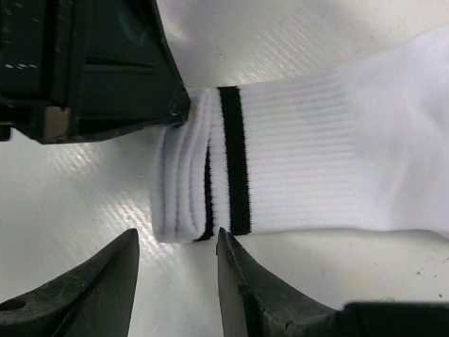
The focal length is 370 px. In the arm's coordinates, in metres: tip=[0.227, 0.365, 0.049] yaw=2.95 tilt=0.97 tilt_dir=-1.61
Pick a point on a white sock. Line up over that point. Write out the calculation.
White sock: pixel (369, 143)
Spot straight below the gripper: (193, 237)
Offset right in the picture ≈ 0.082 m
Offset up in the picture ≈ 0.043 m
Picture right, in the arm's axes = (cos(yaw), sin(yaw)) = (cos(2.95), sin(2.95)) = (-0.982, 0.190)
Picture up, in the arm's axes = (-sin(yaw), cos(yaw)) = (-0.190, -0.982)
Move = offset right × picture right + offset up × picture up = 0.082 × (-0.982, 0.190) + 0.043 × (-0.190, -0.982) = (-0.089, -0.027) m
New position = tip + move = (0.227, 0.365) + (-0.089, -0.027) = (0.138, 0.338) m
Length of the move = √((-0.089)² + (-0.027)²) = 0.093 m
Lined up before moving (within 0.02 m)? 0.093 ≥ 0.02, so no
